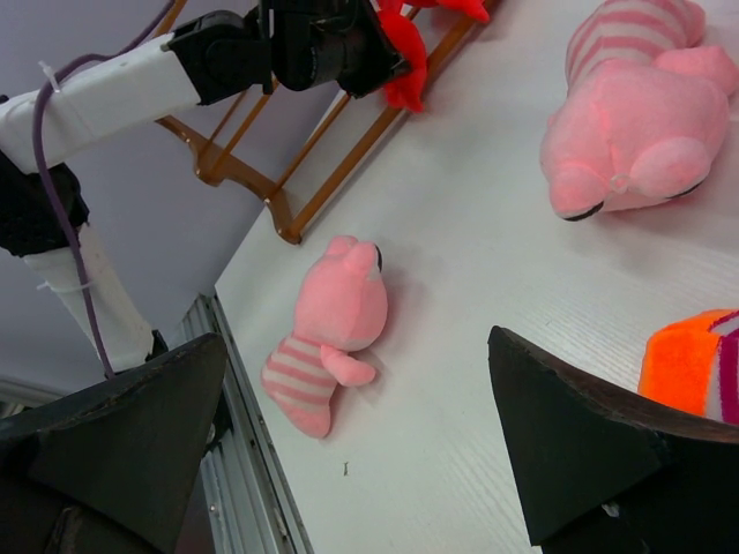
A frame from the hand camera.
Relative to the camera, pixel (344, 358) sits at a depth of 17.2 in.
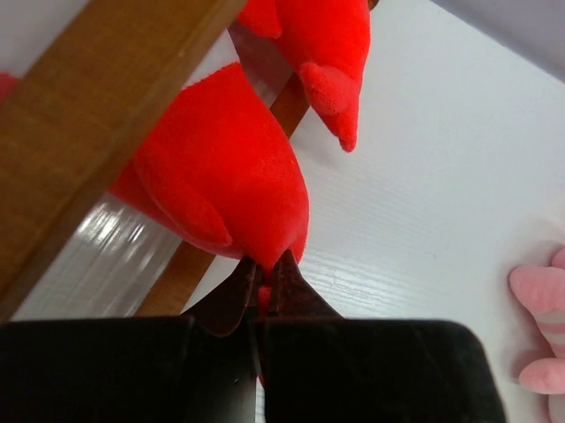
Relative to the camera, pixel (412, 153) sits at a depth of 10.6 in.
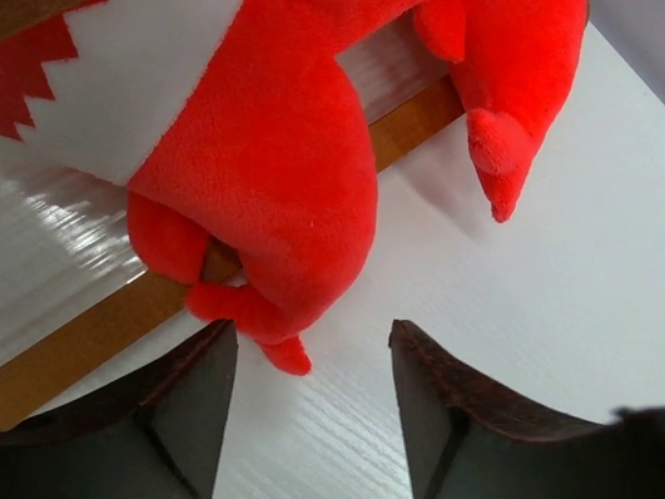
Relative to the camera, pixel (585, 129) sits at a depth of 11.2 in.
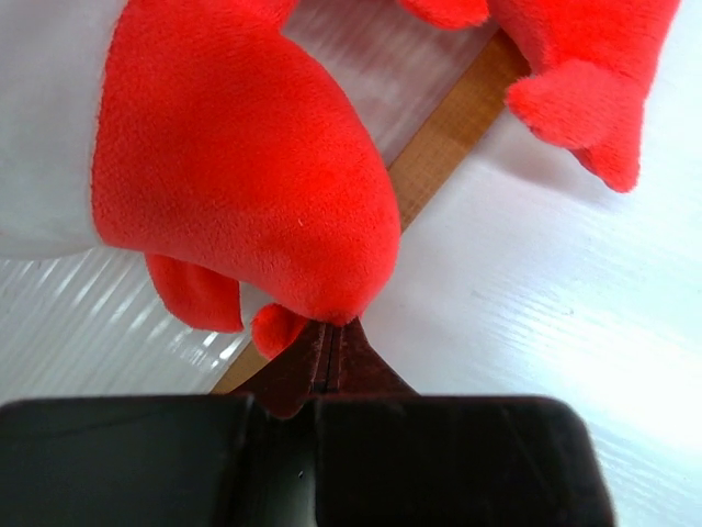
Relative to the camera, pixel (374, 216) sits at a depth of 5.2 in.
